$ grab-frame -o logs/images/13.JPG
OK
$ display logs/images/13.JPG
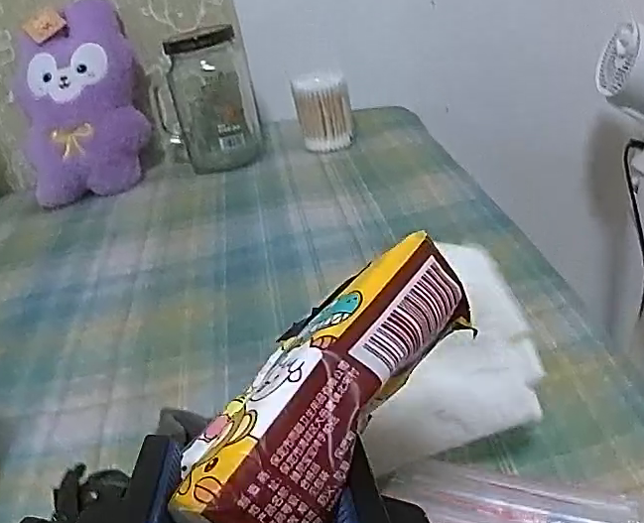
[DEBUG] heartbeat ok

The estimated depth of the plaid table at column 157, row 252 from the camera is 18.9 in.
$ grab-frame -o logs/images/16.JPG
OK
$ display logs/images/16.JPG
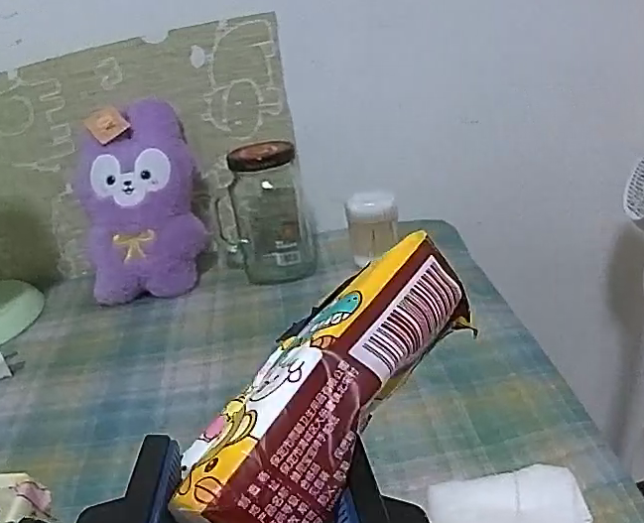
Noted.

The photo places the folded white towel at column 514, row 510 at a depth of 12.1 in.
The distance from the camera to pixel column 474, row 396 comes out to 17.5 in.
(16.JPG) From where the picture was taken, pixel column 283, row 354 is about 4.5 in away.
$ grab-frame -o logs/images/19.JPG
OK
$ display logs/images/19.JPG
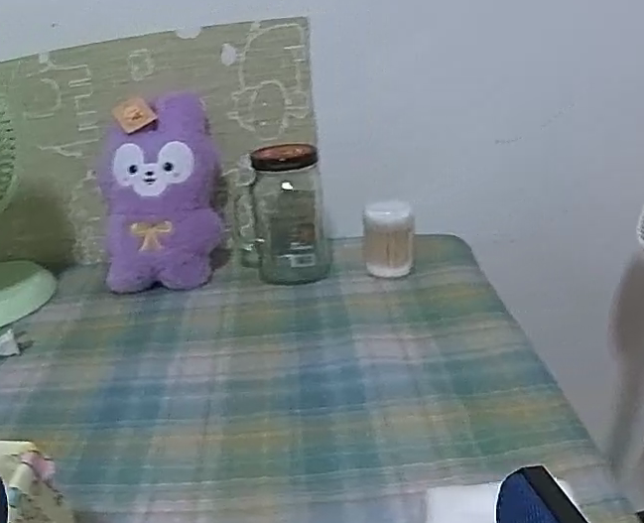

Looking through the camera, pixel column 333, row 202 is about 30.3 in away.
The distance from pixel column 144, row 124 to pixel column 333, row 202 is 10.0 in.
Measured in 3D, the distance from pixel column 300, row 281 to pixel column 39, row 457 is 16.7 in.
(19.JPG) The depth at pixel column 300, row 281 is 26.5 in.
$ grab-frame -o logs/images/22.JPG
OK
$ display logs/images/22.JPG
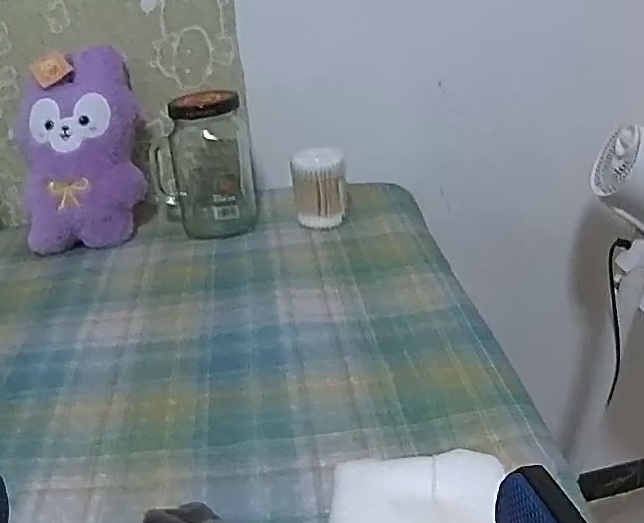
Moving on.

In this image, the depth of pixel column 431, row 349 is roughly 17.1 in.
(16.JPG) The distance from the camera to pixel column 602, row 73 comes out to 29.0 in.
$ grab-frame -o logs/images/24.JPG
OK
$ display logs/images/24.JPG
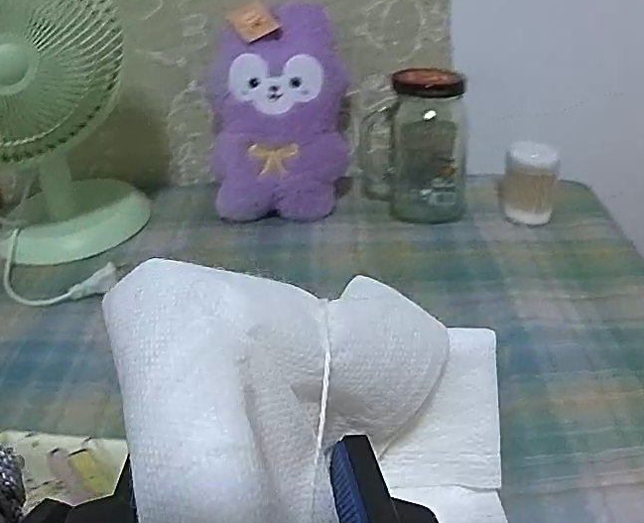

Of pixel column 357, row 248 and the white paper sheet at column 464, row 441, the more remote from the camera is pixel column 357, row 248.
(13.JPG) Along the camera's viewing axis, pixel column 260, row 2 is 25.8 in out.
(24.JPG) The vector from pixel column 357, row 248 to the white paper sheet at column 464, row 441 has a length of 17.2 in.
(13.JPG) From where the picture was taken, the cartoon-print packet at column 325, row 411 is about 4.0 in away.
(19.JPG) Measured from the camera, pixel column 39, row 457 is 10.7 in away.
